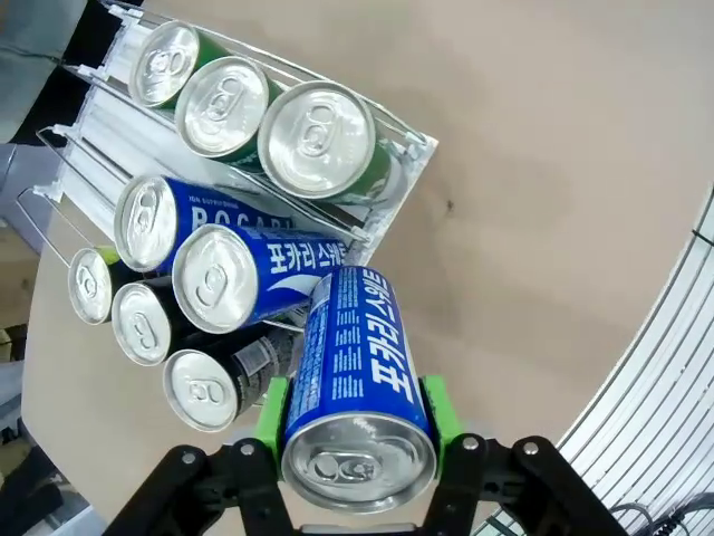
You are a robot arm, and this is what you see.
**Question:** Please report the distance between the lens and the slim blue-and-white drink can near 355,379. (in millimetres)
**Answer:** 121 mm

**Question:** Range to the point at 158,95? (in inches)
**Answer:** 7.3 in

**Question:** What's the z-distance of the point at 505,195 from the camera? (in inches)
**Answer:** 11.2 in

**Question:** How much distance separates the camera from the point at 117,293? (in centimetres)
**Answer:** 21.8 cm

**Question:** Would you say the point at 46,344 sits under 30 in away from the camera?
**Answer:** yes

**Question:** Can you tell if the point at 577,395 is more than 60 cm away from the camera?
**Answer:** no

